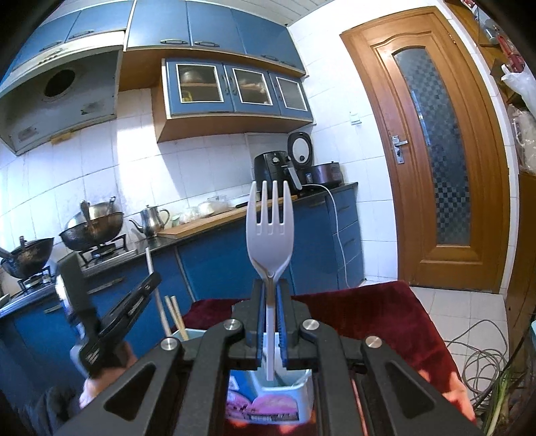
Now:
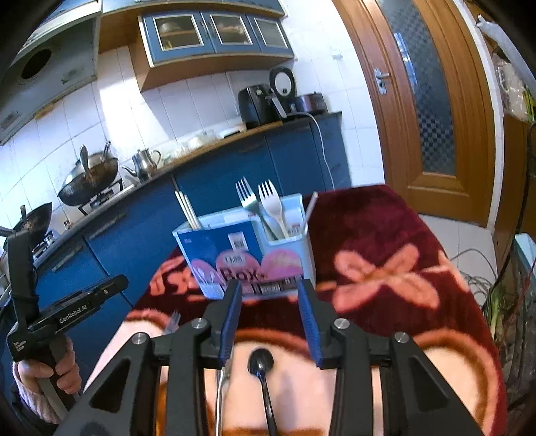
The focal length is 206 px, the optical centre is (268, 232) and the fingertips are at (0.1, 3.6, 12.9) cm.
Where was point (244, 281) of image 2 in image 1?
[233, 409]
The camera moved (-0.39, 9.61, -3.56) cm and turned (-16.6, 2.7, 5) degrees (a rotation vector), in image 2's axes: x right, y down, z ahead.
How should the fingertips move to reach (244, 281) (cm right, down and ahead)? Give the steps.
Same point in image 1: (233, 409)
Lens distortion: too large to triangulate
Depth by eye ≈ 27.5 cm
Right of the camera ≈ -3.3 cm
Down from the camera ≈ 6.7 cm
From the fingertips = (right, down, depth) − fingertips = (-3.3, 6.7, 27.5) − (0.1, 3.6, 12.9) = (-3.4, 3.1, 14.6) cm
Would the fingertips close on that exact spot? no
